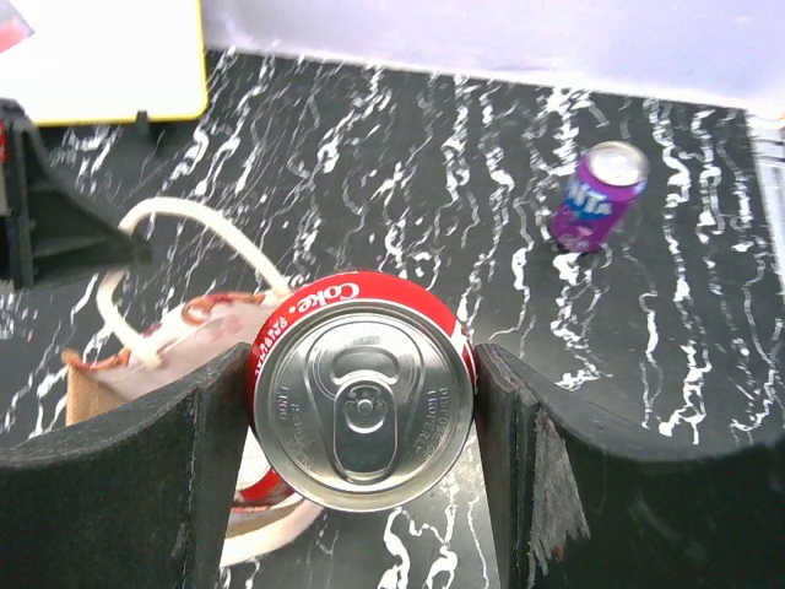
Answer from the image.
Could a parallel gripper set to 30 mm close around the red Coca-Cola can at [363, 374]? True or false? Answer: false
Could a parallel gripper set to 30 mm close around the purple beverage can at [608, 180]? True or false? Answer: false
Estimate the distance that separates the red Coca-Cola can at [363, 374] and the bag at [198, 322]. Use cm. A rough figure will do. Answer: 28 cm
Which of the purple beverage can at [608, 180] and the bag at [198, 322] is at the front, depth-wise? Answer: the bag
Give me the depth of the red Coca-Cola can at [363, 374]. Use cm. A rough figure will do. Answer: 13 cm
